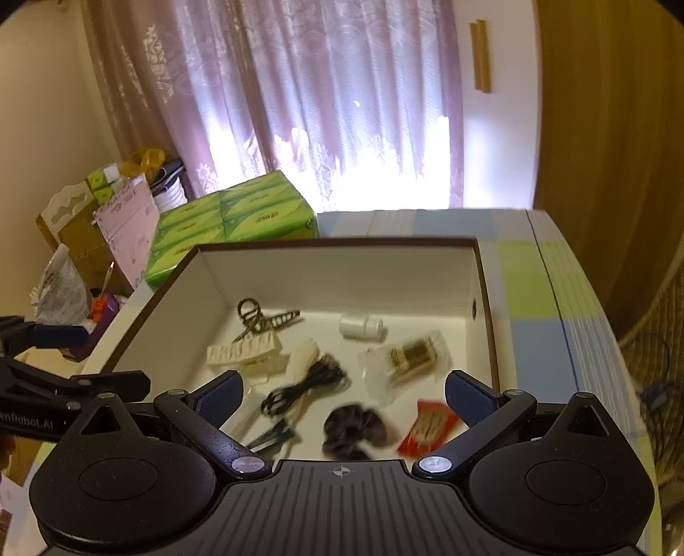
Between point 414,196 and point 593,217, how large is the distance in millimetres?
1006

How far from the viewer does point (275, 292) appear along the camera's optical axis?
1.348ft

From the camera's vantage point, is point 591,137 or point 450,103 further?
point 450,103

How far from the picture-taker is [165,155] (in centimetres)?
130.9

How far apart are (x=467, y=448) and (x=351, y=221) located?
0.555 meters

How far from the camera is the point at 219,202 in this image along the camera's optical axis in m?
0.528

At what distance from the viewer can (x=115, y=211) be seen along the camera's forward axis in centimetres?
96.2

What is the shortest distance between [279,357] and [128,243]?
1.065 m

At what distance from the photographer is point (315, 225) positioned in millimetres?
445

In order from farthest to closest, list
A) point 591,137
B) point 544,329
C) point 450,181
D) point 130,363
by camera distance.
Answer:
point 450,181, point 591,137, point 544,329, point 130,363

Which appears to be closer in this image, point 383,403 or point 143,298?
point 383,403

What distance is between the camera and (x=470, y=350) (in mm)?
301

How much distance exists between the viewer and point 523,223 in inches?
19.72

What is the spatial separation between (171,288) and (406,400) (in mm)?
294

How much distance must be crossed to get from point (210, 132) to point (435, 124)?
103.9cm

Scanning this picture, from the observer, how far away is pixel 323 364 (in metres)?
0.323

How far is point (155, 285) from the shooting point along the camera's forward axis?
0.394 metres

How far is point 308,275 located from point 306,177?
3.939 ft

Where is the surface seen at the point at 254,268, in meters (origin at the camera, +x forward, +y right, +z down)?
(0.388, -0.105, -0.033)

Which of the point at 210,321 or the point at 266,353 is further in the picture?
the point at 210,321

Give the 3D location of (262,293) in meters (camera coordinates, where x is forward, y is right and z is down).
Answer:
(0.417, -0.101, -0.003)

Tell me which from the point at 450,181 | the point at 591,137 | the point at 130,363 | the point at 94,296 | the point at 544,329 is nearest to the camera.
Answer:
the point at 130,363

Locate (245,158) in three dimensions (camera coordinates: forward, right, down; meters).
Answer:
(1.352, -0.437, -0.638)
